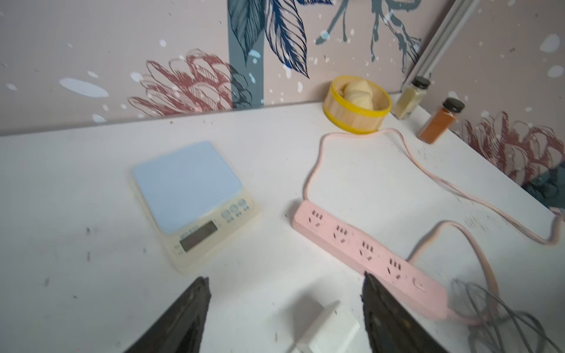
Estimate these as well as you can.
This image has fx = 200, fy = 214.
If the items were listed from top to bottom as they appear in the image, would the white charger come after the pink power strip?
yes

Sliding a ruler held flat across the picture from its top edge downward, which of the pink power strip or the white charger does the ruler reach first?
the pink power strip

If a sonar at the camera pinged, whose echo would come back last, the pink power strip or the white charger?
the pink power strip

